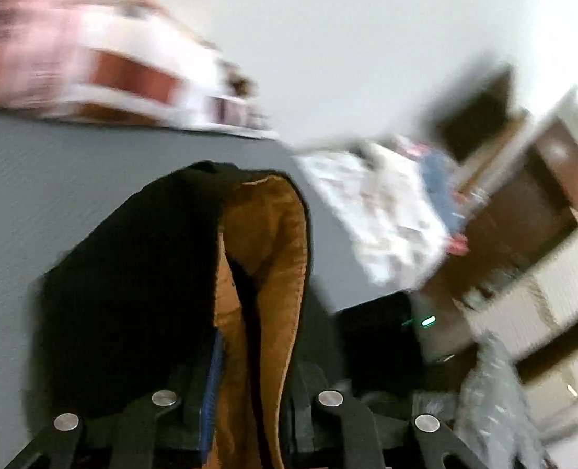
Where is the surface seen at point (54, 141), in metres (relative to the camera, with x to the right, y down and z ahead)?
(-0.280, -0.119, 0.303)

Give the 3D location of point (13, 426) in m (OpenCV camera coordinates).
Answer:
(-0.187, 0.134, 0.130)

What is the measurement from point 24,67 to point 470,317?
451.5cm

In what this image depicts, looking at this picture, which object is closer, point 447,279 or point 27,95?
point 27,95

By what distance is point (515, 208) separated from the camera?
3372mm

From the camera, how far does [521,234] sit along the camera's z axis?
3.327 meters

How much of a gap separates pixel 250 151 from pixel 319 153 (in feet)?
1.586

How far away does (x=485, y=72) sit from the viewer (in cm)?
123.1

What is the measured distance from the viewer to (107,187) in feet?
1.083

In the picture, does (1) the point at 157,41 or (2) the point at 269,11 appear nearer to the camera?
(1) the point at 157,41

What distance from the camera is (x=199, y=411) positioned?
0.070 meters

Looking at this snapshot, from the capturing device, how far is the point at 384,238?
3.259 ft

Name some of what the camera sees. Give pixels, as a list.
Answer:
- black pants (140,285)

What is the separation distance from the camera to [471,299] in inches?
144.36

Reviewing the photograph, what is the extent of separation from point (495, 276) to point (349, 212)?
11.807ft

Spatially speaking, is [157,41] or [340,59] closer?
[157,41]

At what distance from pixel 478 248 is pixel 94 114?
4.341 m

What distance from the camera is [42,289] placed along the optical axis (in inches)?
8.28
